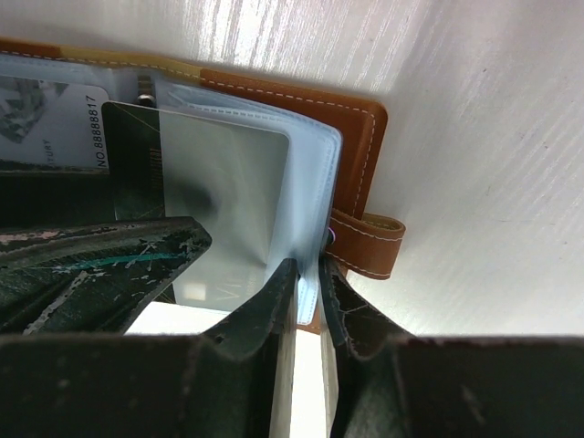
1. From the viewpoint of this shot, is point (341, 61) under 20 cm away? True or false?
true
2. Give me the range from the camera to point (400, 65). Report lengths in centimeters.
Its depth is about 11.0 cm.
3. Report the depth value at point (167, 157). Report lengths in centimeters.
It's about 12.7 cm away.
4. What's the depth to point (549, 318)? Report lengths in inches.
It's roughly 5.7 in from the lens.
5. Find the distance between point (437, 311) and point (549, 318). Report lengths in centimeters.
They're about 4.1 cm apart.
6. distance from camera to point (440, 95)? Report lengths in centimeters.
The camera is 11.2 cm from point (440, 95).
